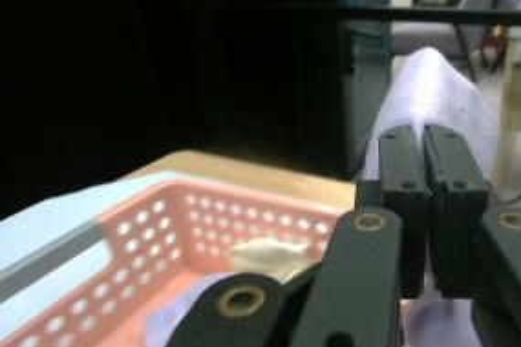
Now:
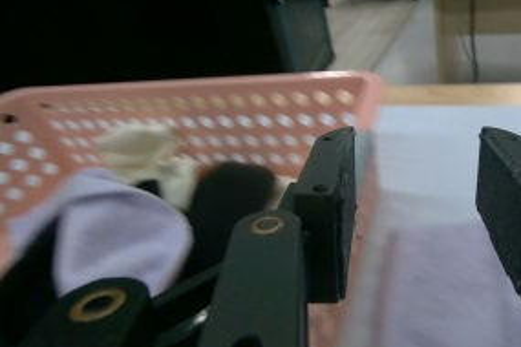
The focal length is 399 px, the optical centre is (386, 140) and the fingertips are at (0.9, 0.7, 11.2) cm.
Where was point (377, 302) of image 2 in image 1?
out of view
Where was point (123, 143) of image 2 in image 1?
[257, 252]
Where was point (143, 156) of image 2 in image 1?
[271, 265]
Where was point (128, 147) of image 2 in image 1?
[261, 256]
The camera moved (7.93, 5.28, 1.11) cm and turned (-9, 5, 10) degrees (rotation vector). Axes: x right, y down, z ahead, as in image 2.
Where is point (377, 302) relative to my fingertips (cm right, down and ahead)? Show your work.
In image 1: out of view, so can't triangulate
Estimated depth ≈ 20.3 cm
Right of the camera = (x - centre x) · depth / focal length = (377 - 386) · 20.3 / 399 = -0.5 cm
Down from the camera = (y - centre y) · depth / focal length = (302 - 140) · 20.3 / 399 = 8.2 cm
From the fingertips = (right, down, depth) - fingertips = (-0.5, 8.2, 20.3) - (0.9, 0.7, 11.2) = (-1.4, 7.5, 9.1) cm
If I closed now, would that point be between the fingertips? no
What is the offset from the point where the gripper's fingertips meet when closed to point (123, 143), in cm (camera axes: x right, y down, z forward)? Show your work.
In image 1: (257, 252)
Lens distortion: small
With the camera's turn undone = (257, 252) rotated by (9, -5, -10) degrees = (239, 213)
Parallax in x = 239 - 123 = 116 px
Pixels from centre = 239 - 386 = -147 px
Depth = (focal length · move right - pixels from centre · move ahead) / parallax = (399 · 7.93 - (-147) · 1.11) / 116 = (3164.07 - (-163.17)) / 116 = 3327.24 / 116 = 28.7 cm
Right of the camera ≈ -19.2 cm
Down from the camera ≈ 0.2 cm
From the fingertips = (right, down, depth) - fingertips = (-19.2, 0.2, 28.7) - (0.9, 0.7, 11.2) = (-20.1, -0.5, 17.5) cm
If I closed now, would that point be between the fingertips? no
